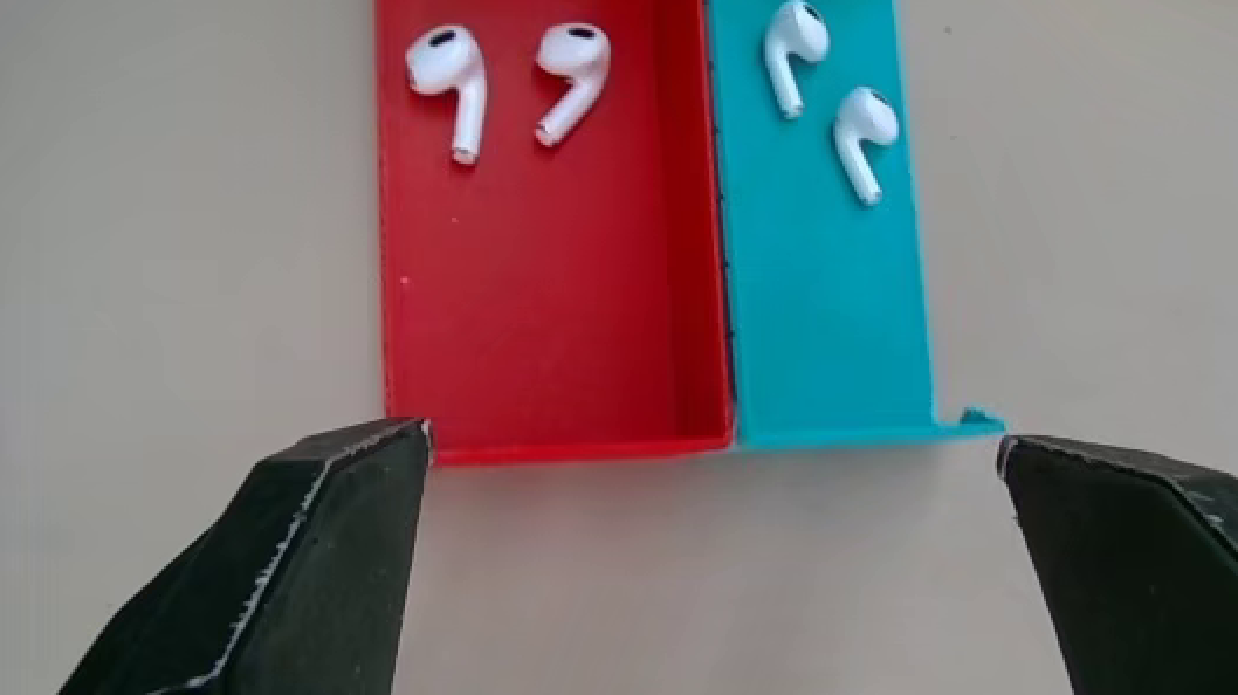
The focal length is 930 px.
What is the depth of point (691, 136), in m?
0.226
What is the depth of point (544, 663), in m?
0.215
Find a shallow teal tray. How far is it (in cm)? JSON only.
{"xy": [824, 267], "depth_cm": 25.1}
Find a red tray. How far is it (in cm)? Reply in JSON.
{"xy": [551, 279], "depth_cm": 22.8}
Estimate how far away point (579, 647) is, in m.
0.218
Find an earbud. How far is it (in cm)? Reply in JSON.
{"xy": [445, 59], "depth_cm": 21.4}
